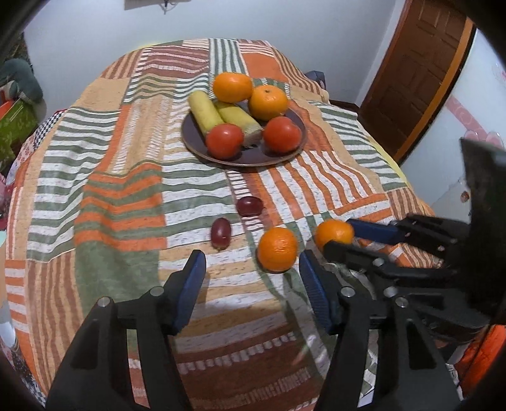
> Give your best guess for how wide the red tomato at column 281, row 134 is. In inches, please. Just the number.
1.9
> For this image, determine the depth of the red tomato at column 281, row 134. In inches, please. Just the number.
9.0
> The dark plate vs the striped patchwork cloth, which is nearer the lens?
striped patchwork cloth
